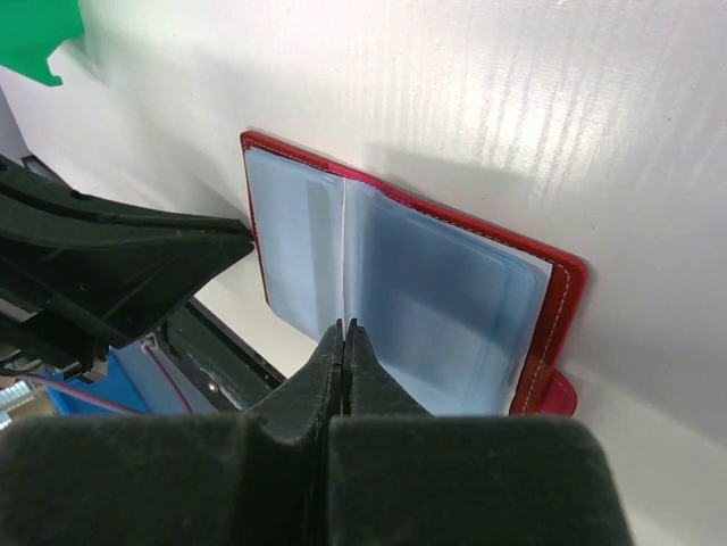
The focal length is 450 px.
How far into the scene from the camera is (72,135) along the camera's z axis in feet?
1.36

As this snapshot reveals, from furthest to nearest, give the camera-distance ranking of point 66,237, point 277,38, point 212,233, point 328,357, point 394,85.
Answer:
point 212,233 → point 66,237 → point 277,38 → point 394,85 → point 328,357

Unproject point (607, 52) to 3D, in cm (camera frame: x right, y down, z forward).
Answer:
(5.3, -4.9, 9.7)

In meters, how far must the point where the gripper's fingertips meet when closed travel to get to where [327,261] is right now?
0.05

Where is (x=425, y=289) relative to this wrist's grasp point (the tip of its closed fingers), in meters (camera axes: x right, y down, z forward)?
(0.027, -0.015, 0.010)

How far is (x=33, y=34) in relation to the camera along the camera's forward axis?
26.6cm

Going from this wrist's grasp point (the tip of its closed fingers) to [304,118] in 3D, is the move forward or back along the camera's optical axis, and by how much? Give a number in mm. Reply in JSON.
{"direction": "forward", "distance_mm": 26}

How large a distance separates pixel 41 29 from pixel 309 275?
0.23 metres

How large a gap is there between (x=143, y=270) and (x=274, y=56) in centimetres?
12.1

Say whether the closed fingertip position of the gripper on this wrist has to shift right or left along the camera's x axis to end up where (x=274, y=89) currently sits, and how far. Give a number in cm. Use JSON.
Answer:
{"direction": "left", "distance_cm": 3.1}

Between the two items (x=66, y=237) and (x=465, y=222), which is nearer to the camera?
(x=465, y=222)

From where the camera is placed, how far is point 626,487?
5.61 inches

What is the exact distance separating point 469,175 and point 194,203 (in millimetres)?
205

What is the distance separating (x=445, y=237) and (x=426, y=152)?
2.7cm

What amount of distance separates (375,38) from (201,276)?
0.15 m

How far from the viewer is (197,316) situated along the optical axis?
0.39 meters

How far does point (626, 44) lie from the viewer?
9.4cm

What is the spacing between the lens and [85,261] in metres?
0.20

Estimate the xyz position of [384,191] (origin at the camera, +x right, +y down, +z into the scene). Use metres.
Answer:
(0.006, -0.030, 0.159)

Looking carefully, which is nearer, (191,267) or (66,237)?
(66,237)

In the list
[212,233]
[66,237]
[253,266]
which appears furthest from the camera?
[253,266]

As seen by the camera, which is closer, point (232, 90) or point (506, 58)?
point (506, 58)

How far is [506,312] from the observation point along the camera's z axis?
0.14 meters

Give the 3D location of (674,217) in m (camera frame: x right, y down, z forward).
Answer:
(0.071, -0.013, 0.101)

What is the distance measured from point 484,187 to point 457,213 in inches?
0.51

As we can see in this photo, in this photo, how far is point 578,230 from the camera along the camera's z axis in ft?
0.39

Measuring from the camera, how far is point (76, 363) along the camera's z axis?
0.21m
